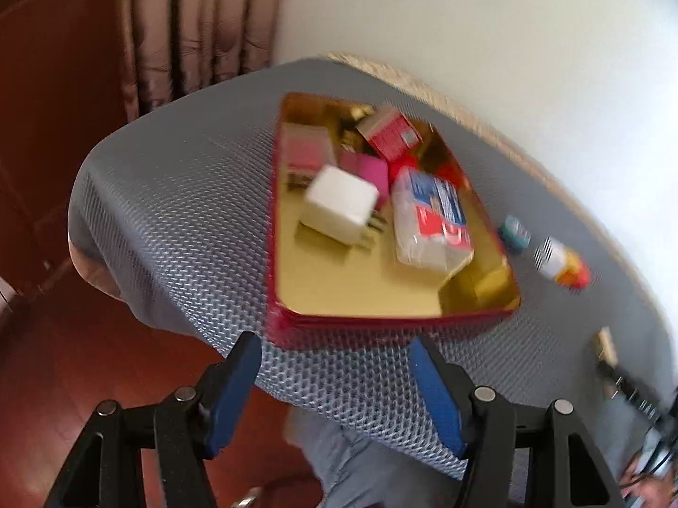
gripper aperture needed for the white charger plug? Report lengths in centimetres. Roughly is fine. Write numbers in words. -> Five centimetres
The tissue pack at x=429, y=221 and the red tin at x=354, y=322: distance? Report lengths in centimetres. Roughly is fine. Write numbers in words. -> Eleven centimetres
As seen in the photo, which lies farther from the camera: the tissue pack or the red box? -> The red box
